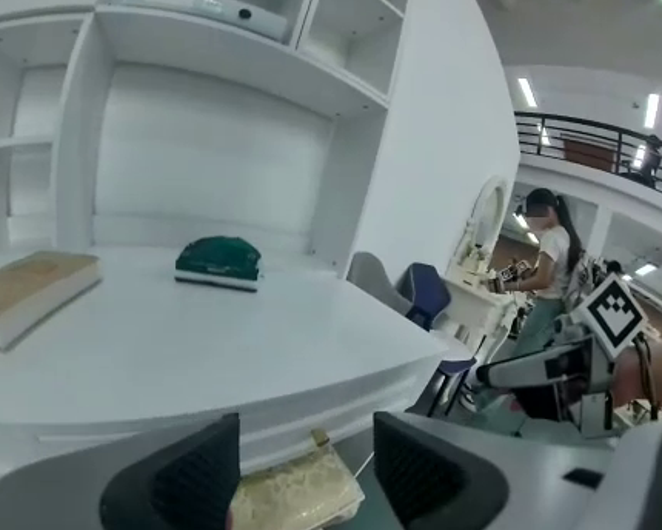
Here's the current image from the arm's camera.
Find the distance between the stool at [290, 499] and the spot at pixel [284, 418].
294 mm

